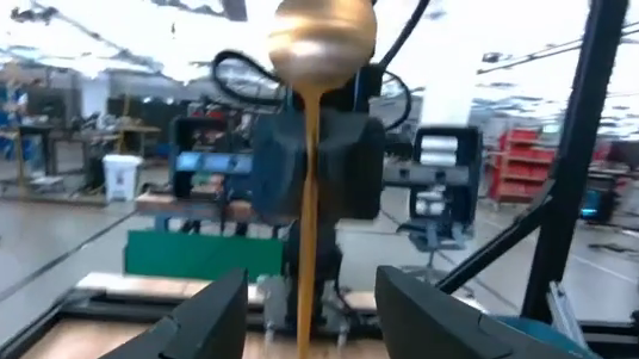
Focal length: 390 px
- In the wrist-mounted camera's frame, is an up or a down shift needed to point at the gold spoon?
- up
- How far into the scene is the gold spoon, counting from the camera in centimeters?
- 17.1 centimeters
